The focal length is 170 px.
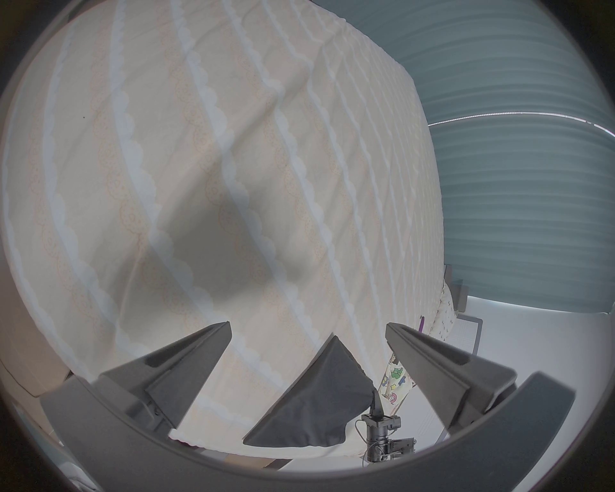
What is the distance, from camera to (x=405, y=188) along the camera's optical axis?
0.377 metres

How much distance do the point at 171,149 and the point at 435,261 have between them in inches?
42.79

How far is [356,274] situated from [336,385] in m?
0.199

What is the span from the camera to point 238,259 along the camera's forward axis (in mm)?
141

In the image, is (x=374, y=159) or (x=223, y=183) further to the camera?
(x=374, y=159)

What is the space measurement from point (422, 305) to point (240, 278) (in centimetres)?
82.3

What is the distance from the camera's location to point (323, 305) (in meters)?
0.216

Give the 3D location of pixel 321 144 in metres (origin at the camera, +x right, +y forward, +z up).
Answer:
(0.017, 0.189, 0.127)

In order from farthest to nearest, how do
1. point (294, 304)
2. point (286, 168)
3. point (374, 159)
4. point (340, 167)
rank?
point (374, 159) → point (340, 167) → point (294, 304) → point (286, 168)

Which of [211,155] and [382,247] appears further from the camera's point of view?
[382,247]

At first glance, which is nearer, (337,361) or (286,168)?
(286,168)

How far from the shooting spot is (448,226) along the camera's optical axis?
47.43 inches

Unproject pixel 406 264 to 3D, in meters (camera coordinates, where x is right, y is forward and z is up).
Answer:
(0.276, 0.420, -0.050)

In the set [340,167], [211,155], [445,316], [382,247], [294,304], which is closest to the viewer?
[211,155]

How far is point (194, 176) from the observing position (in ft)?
0.359

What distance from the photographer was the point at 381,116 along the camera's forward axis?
0.292 meters

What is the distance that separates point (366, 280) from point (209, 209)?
261 mm

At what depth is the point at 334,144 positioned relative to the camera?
20.3 cm

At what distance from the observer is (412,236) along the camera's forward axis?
0.437 meters

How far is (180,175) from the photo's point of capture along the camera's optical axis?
10.2cm

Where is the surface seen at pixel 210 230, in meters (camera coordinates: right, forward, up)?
(-0.079, 0.123, 0.013)

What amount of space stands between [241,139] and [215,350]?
16.2 centimetres

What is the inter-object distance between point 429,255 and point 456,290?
1317 millimetres
